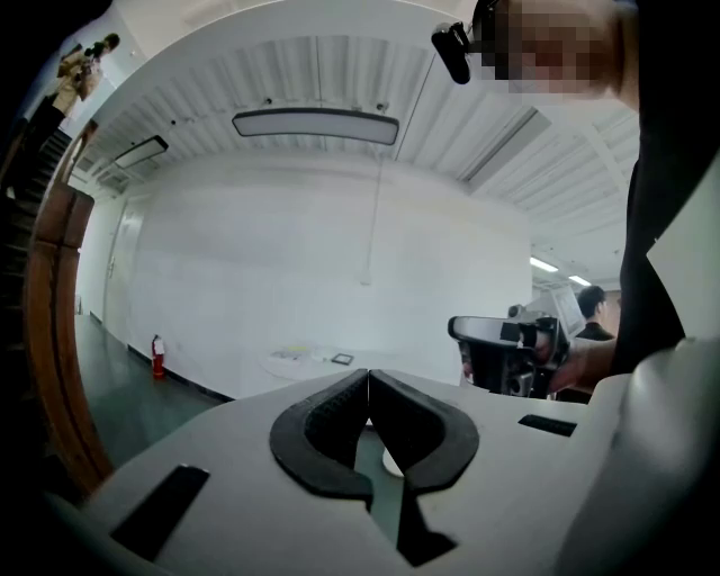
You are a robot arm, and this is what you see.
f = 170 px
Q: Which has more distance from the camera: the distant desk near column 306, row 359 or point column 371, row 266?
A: point column 371, row 266
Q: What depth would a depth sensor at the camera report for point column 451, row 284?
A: 4.6 ft
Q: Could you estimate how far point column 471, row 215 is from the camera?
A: 4.9 ft
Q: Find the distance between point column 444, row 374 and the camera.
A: 4.4 ft
